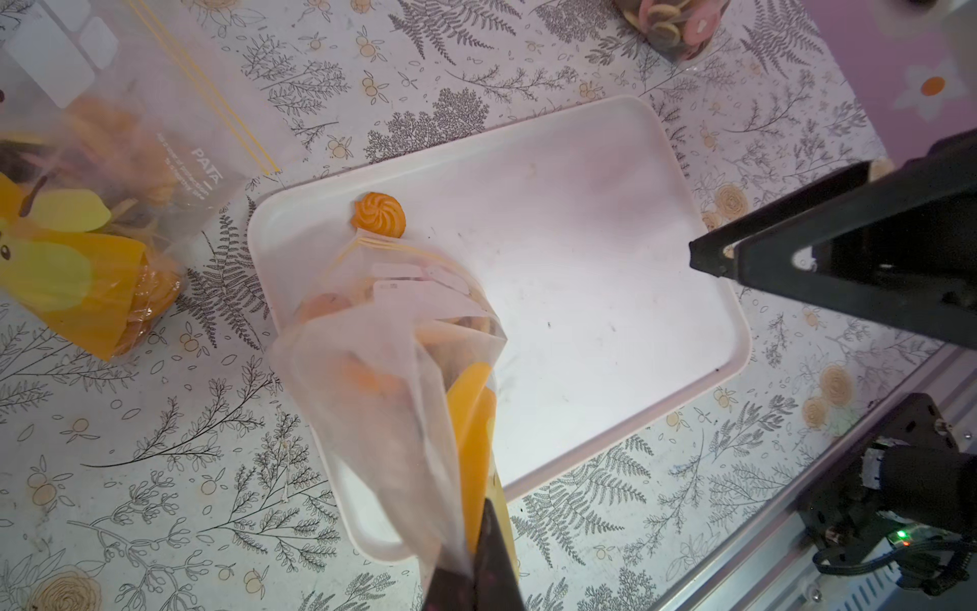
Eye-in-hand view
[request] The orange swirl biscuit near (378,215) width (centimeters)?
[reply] 3.9 centimeters.
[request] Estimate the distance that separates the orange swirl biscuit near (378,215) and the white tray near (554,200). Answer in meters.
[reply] 0.155 meters.
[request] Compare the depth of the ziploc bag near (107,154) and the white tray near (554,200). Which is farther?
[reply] The white tray.
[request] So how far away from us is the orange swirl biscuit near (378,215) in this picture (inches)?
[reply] 10.5 inches.
